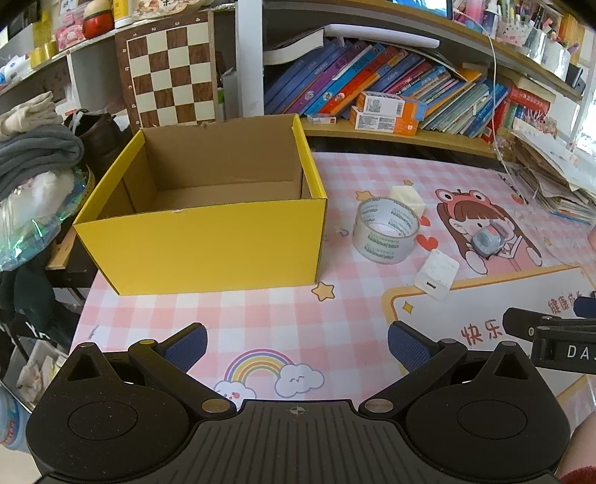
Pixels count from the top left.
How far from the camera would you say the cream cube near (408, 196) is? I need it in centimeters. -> It's 39.3 cm away.
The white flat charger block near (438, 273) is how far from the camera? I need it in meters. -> Approximately 0.293 m.
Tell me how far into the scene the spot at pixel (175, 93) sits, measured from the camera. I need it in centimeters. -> 33.0 cm or so.
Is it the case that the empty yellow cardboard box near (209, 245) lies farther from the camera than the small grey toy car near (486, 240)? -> No
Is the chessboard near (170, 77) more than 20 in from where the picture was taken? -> No
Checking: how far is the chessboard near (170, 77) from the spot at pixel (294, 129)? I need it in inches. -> roughly 8.1 in
